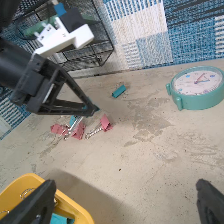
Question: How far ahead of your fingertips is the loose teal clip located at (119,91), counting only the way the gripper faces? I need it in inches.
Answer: 16.8 in

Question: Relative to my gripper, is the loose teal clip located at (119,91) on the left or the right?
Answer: left

